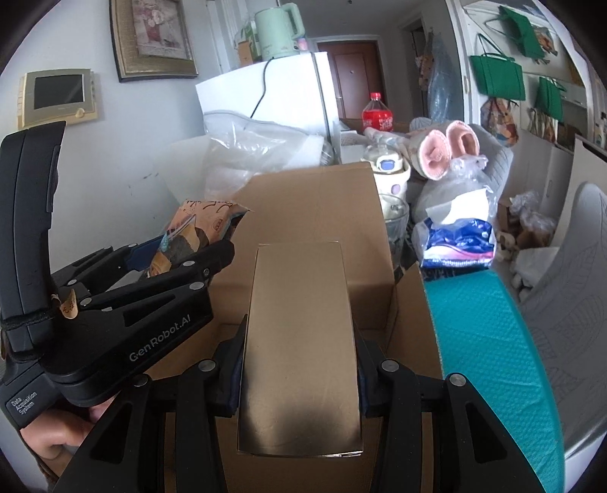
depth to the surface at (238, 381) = 78 mm.
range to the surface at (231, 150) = 359 mm.
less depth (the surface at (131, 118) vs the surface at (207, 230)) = The surface at (207, 230).
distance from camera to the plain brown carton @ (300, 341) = 90 mm.
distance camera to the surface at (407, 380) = 66 mm.
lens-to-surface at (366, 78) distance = 2639 mm.
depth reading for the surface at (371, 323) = 260 mm.
